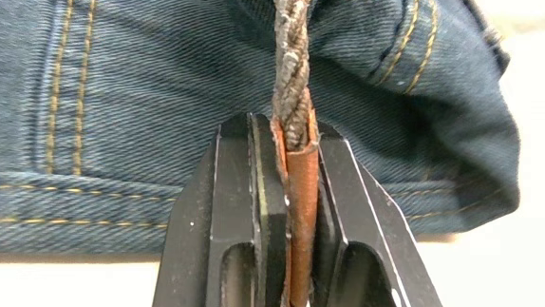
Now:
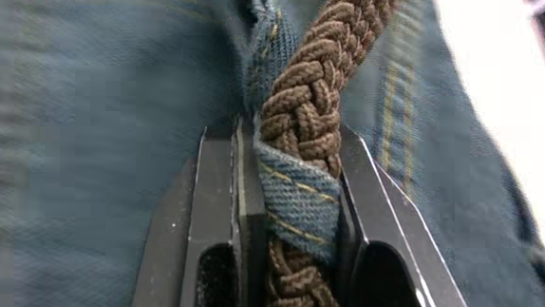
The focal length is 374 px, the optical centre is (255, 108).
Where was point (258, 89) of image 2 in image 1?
moved
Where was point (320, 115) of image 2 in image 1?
moved
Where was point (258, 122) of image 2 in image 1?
on the gripper
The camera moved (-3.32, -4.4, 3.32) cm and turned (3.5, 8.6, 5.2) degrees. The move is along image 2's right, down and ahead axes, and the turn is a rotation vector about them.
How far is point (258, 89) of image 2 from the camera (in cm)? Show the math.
Same point in image 1: it moved, so can't triangulate
Estimated depth ≈ 8.0 cm
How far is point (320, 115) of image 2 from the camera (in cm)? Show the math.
Same point in image 1: it moved, so can't triangulate
Estimated depth ≈ 6.5 cm
